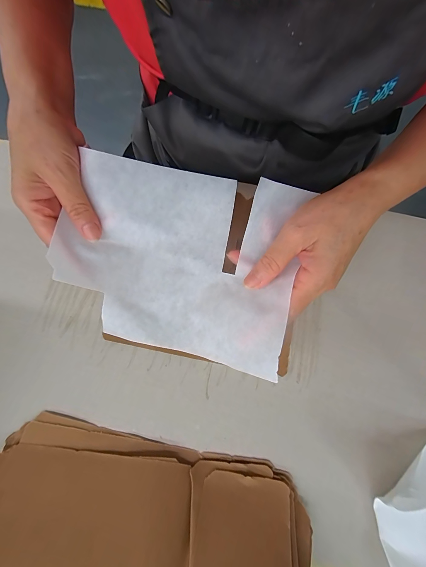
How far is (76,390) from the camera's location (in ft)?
0.82

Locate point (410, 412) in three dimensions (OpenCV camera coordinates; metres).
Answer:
(0.195, 0.127, 0.248)

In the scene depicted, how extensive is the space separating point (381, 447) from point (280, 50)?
34.5 centimetres

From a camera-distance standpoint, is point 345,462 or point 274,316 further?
point 345,462

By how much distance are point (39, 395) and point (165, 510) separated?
0.16 m

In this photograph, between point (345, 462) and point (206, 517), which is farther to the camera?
point (345, 462)

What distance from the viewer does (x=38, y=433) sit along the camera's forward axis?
23.3 cm

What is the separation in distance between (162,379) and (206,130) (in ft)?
0.93

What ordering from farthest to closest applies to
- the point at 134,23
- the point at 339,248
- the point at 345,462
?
the point at 345,462 > the point at 134,23 > the point at 339,248

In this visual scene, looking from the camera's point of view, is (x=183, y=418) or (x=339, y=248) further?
(x=183, y=418)

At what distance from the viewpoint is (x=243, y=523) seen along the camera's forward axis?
0.20m

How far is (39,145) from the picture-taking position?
0.20m

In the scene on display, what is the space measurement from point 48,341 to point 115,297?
0.09m

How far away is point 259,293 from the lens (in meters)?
0.22

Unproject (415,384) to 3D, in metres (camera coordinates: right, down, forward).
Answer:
(0.204, 0.102, 0.254)

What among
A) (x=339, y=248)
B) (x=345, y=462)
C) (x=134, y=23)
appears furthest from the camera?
(x=345, y=462)

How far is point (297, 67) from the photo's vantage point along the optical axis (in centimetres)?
18.0

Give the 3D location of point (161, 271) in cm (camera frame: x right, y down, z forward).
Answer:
(-5.2, -1.2, 25.4)

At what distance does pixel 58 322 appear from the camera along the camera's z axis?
263 millimetres

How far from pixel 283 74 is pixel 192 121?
142 mm

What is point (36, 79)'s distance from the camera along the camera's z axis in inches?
8.25

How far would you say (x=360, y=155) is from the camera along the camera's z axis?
0.29 meters

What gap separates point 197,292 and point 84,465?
0.597 feet
